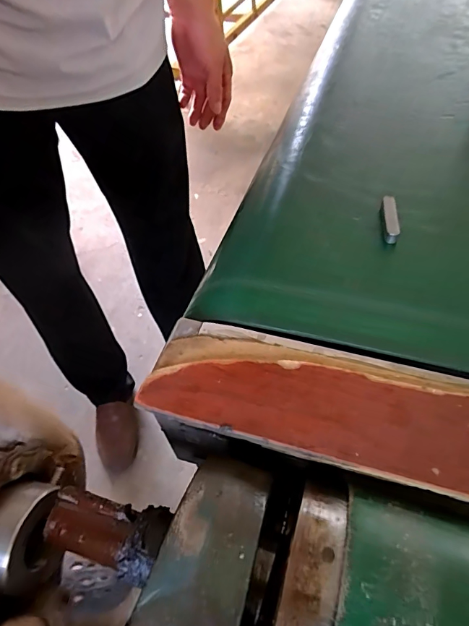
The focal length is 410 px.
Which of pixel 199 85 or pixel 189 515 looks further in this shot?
pixel 199 85

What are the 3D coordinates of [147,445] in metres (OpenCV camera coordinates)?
(-0.220, 0.338, 1.033)

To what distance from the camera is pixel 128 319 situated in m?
1.307

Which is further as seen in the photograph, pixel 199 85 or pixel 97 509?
pixel 199 85

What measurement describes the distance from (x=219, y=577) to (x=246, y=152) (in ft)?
6.293

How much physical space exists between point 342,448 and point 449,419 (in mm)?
39

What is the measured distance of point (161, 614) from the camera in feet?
0.342

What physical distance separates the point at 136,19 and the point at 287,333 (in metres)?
0.538

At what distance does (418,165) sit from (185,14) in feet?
1.627

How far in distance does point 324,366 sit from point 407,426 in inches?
1.39

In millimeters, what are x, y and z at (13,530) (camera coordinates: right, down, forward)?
(-80, 79, 148)

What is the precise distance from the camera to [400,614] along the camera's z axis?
0.096m

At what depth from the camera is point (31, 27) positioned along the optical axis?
17.57 inches

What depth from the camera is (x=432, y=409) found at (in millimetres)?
140

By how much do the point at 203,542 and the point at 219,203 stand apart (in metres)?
1.602

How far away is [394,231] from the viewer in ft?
0.628

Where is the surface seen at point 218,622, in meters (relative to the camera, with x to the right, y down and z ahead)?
(-0.004, 0.080, 0.103)

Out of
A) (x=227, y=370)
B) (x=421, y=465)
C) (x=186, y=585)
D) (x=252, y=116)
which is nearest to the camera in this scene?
(x=186, y=585)

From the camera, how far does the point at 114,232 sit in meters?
1.521

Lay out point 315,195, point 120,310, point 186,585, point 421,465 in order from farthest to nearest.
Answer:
point 120,310, point 315,195, point 421,465, point 186,585

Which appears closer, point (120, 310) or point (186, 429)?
point (186, 429)

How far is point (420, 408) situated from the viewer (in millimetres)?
141

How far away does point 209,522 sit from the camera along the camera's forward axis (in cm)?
11.9
